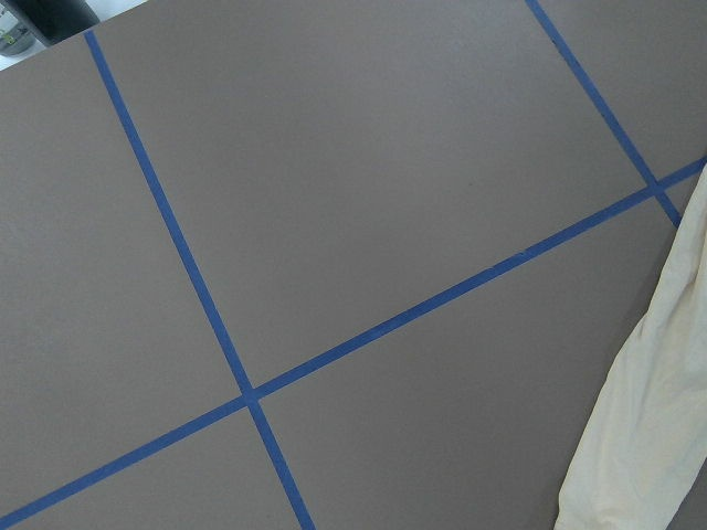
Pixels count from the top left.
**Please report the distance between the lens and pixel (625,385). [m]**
~0.419m

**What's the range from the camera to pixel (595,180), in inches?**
~18.2in

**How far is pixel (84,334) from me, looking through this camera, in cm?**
~45.5cm

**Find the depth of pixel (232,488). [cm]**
~42.5cm

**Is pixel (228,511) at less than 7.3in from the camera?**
no

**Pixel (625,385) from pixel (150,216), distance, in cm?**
~43.7cm

